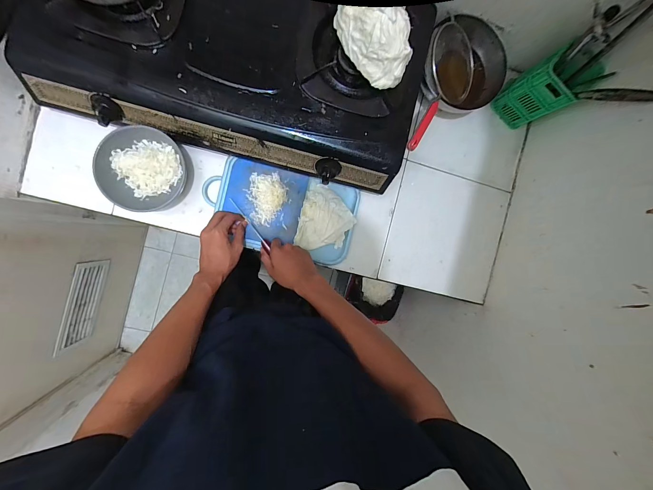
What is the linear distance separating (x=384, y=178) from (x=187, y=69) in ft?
1.346

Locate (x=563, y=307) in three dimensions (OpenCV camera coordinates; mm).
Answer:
(484, 127, 588)

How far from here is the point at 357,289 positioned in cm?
110.6

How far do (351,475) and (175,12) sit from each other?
69.9 centimetres

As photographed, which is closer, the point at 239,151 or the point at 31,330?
the point at 239,151

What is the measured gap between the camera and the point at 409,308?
1.046 meters

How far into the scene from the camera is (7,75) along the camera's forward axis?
50.6 centimetres

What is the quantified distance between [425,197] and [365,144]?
230mm

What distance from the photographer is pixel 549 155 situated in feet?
2.147

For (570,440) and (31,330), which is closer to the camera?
(570,440)

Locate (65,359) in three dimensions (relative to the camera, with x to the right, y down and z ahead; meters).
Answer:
(-0.867, 0.379, 0.964)

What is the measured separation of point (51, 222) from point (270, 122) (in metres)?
0.688

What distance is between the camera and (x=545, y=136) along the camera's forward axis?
2.198 ft

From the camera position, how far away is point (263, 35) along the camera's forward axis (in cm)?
51.6

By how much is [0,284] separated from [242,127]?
0.720 m

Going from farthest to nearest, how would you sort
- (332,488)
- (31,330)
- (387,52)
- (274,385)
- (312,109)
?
(31,330) → (312,109) → (387,52) → (274,385) → (332,488)

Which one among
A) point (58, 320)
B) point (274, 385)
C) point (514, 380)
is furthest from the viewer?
point (58, 320)

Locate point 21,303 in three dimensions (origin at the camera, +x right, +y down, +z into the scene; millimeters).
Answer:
(-804, 155, 765)

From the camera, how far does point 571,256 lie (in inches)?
22.98

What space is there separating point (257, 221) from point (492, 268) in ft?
1.951

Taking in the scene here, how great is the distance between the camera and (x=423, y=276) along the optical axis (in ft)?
2.352

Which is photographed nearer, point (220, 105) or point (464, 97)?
point (220, 105)

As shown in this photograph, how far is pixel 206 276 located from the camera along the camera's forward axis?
0.521 meters
